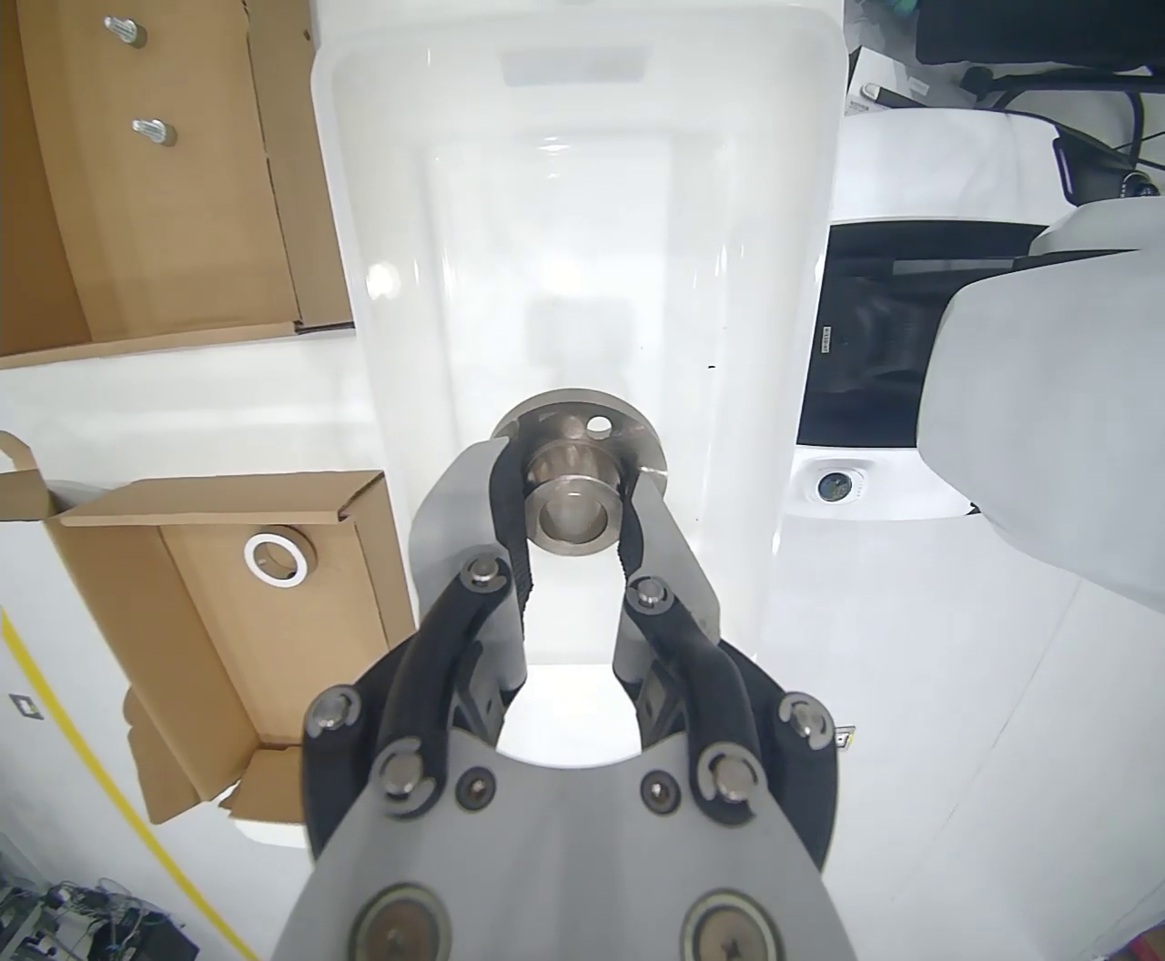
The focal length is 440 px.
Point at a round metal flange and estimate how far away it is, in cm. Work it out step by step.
Pixel: (580, 441)
Opposite edges: (524, 488), (659, 442)
Apparent size = √((659 − 524)² + (488 − 442)²) = 143 px
Actual size ≈ 4.4 cm
Distance from the camera = focal length × actual size ÷ apparent size = 440 × 4.4 ÷ 143 = 13.5 cm
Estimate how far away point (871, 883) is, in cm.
164.4
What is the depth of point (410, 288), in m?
0.266
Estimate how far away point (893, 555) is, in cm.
102.8
